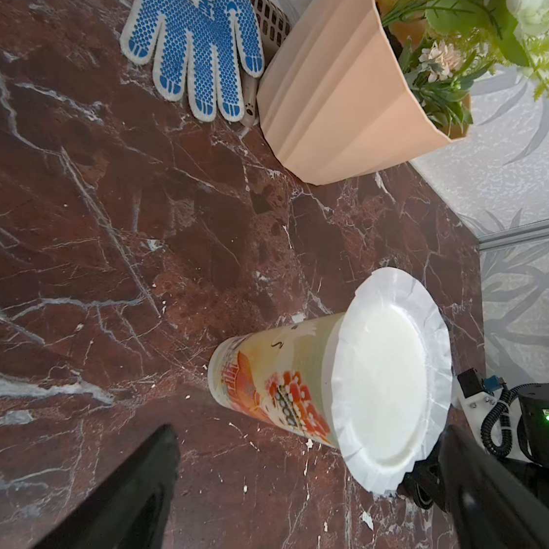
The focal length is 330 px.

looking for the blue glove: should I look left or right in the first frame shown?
left
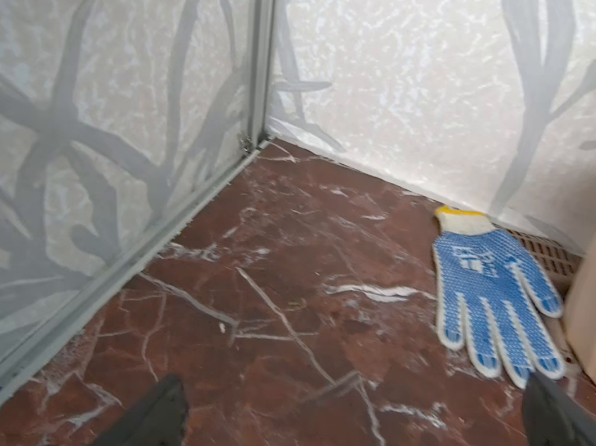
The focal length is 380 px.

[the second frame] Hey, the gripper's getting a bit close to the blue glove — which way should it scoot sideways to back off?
left
